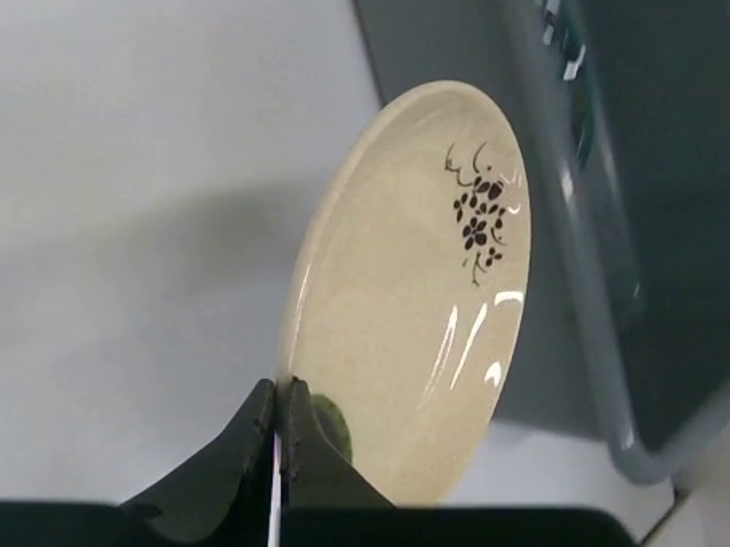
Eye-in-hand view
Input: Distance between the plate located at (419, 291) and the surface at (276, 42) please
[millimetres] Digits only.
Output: 265
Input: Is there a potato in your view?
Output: No, there isn't.
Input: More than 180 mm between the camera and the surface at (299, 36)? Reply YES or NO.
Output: YES
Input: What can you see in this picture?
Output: My dark gripper fingers are at the rim of a cream plate with a dark floral design, above a white surface and beside a dark grey bin.
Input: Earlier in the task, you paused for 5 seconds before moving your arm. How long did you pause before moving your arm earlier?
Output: 5 seconds
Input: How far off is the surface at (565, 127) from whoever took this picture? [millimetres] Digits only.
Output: 369
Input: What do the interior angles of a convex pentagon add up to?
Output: They add up to 540 degrees.
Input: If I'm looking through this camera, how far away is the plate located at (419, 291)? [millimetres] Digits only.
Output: 220
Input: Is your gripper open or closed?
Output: Closed
